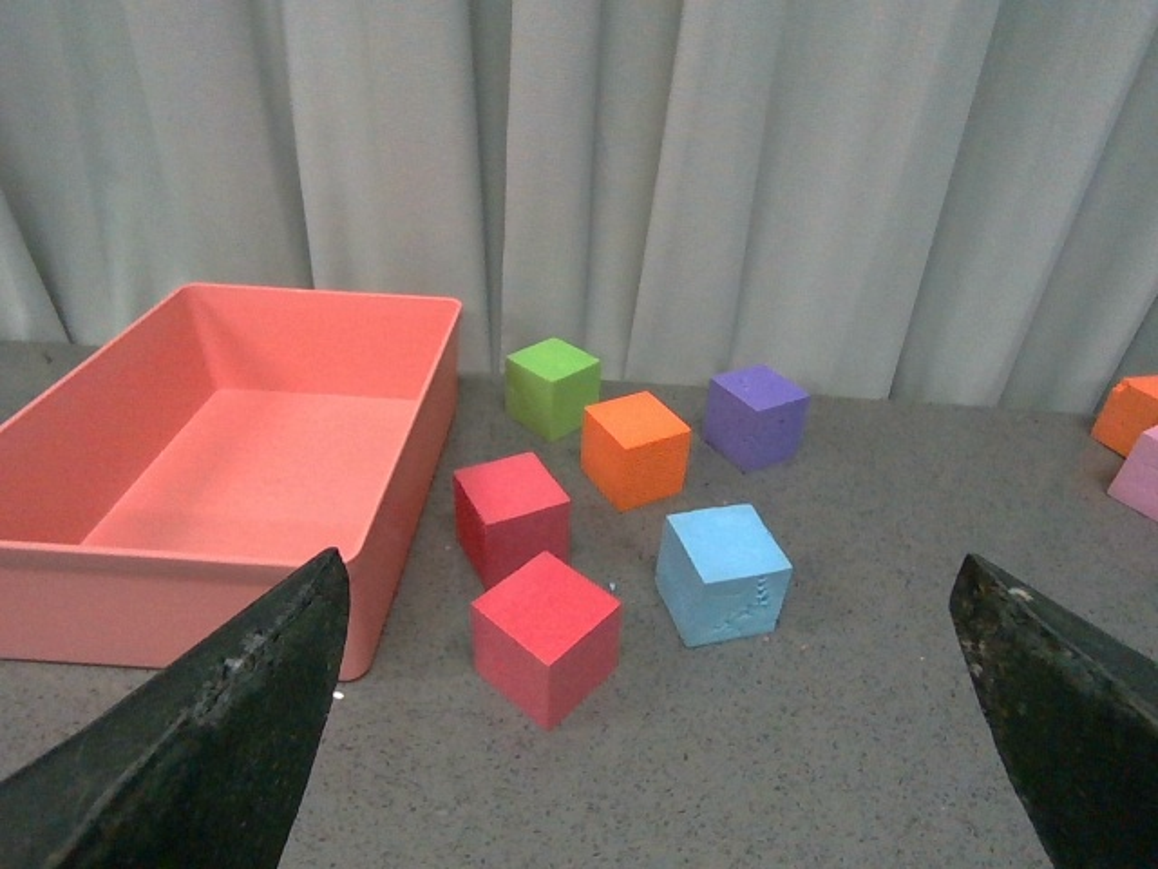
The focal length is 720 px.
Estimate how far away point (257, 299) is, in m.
0.625
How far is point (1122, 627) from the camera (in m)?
0.483
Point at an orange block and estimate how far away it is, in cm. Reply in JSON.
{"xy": [635, 451], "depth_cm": 52.7}
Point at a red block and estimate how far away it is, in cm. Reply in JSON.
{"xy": [545, 634], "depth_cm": 37.6}
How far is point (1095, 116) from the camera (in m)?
0.569
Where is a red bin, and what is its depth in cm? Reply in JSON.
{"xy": [402, 525], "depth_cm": 46.7}
